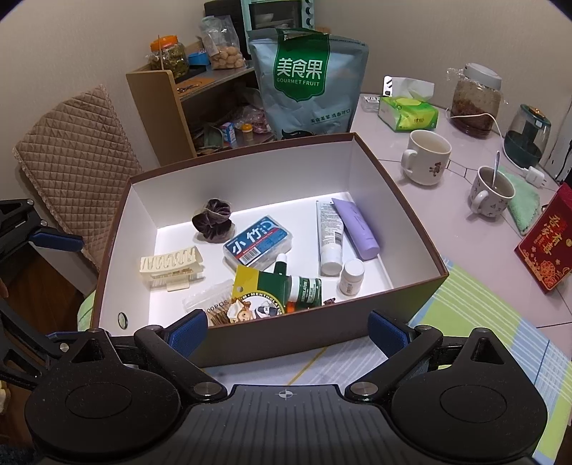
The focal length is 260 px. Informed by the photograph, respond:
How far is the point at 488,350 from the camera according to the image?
0.067 m

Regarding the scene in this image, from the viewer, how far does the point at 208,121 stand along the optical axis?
3.672ft

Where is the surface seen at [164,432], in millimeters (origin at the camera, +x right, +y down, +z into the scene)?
(-24, 37, 40)

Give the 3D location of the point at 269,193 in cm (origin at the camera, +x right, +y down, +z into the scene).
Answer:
(-2.4, -8.6, 41.9)

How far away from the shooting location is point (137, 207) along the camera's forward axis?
35.5 cm

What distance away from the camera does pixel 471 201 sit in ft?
1.400

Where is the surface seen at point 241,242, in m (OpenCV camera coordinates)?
(-0.059, -0.007, 0.357)

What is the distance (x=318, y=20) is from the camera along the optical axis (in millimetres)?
983

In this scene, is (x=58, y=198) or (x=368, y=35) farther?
(x=368, y=35)

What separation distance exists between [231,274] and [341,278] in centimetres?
15.0

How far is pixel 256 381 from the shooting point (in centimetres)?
27.8

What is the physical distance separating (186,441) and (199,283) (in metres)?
0.336

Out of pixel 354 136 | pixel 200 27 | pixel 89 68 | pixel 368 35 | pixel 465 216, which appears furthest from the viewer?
pixel 368 35

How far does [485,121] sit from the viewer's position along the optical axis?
51.9 cm

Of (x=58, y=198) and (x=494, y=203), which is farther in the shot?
(x=58, y=198)

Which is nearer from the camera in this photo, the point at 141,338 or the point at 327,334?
the point at 141,338

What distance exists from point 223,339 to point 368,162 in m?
0.281

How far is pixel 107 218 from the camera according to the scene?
948mm

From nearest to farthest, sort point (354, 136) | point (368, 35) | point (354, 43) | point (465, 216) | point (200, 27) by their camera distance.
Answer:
point (354, 43)
point (354, 136)
point (465, 216)
point (200, 27)
point (368, 35)

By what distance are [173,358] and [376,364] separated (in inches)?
10.67

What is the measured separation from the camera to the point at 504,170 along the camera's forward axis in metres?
0.478

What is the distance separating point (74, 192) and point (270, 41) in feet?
2.986

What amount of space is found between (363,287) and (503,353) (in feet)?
0.914
